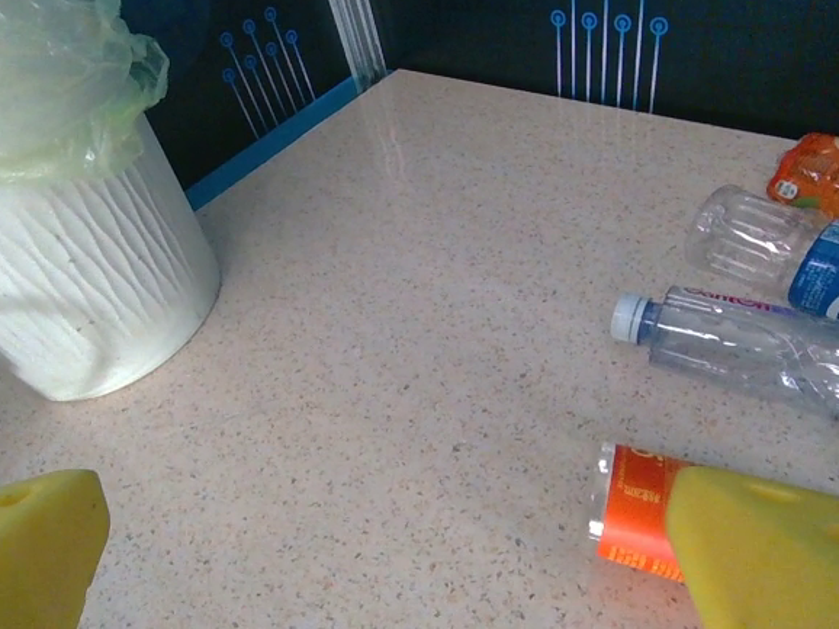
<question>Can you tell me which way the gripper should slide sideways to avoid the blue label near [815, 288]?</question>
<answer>Left.</answer>
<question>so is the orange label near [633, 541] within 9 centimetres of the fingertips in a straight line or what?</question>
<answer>No.</answer>
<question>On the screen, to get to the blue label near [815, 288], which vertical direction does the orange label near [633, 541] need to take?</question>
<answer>Up.</answer>
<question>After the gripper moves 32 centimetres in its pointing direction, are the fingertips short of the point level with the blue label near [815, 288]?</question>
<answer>No.</answer>
